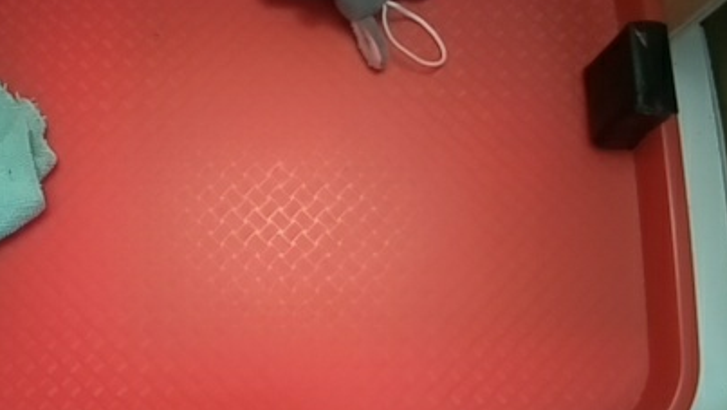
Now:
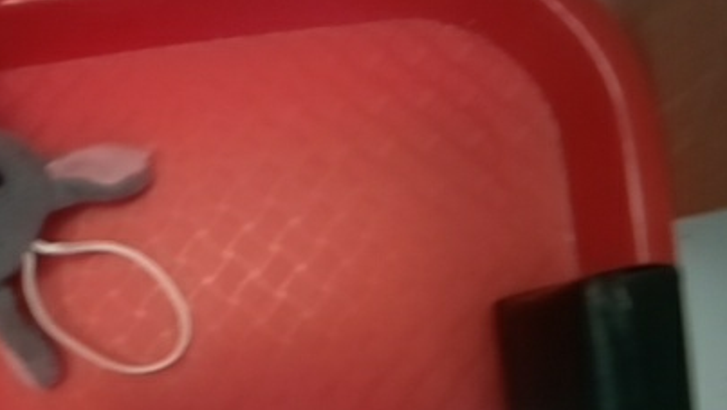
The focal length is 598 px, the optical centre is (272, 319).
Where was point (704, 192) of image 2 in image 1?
[676, 16]
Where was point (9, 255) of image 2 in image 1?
[379, 1]
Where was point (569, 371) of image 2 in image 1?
[619, 61]
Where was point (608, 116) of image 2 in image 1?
out of view
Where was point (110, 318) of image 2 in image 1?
[408, 47]
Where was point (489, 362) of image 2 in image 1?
[579, 93]
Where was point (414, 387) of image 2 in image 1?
[544, 98]
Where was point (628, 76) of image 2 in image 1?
out of view
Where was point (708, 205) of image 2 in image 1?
[678, 21]
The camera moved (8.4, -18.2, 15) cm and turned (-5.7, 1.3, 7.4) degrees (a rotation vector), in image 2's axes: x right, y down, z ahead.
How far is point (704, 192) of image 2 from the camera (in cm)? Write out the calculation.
Same point in image 1: (676, 16)
Lens distortion: too large to triangulate
Depth ≈ 12.5 cm
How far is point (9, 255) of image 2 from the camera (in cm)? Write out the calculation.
Same point in image 1: (379, 1)
Lens distortion: too large to triangulate
Depth ≈ 13.1 cm
